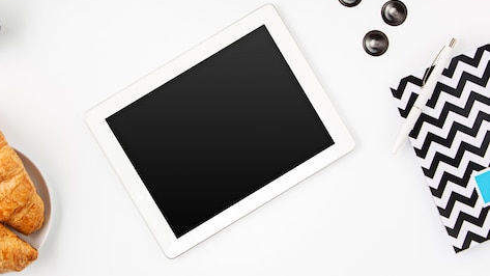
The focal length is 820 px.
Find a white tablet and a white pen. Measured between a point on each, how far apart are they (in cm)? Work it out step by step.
White tablet: pixel (220, 131), depth ≈ 91.0 cm
White pen: pixel (425, 93), depth ≈ 90.0 cm
Difference across the image ≈ 22.9 cm
Depth difference = 91.0 − 90.0 = 1.0 cm
Straight-line distance = √(difference across the image² + depth difference²) = √(22.9² + 1.0²) = 22.9 cm
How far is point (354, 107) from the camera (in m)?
0.92
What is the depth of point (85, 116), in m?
0.90
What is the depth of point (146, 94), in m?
0.90
